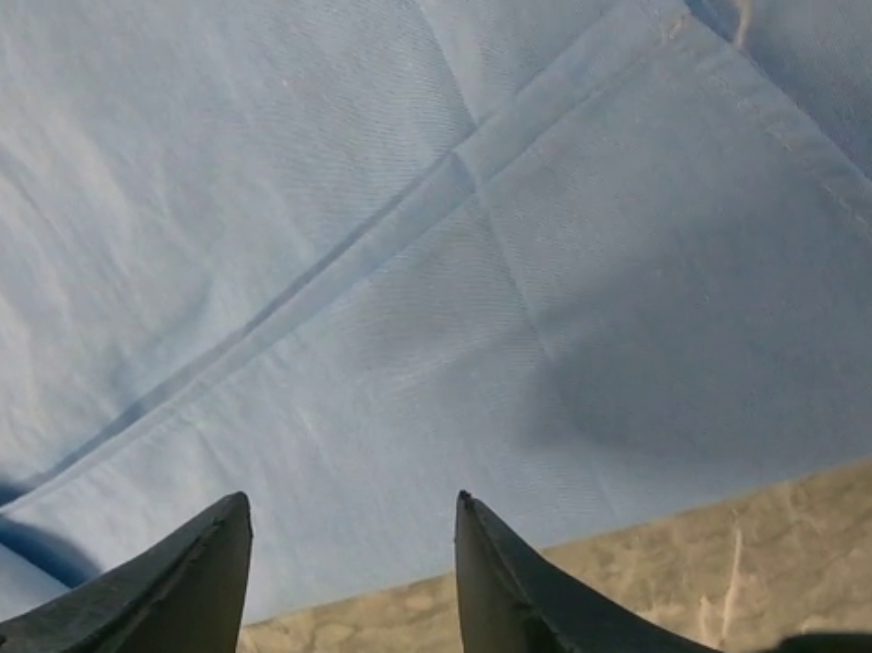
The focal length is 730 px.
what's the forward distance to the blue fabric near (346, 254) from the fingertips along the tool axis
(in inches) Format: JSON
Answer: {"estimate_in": 2.4}
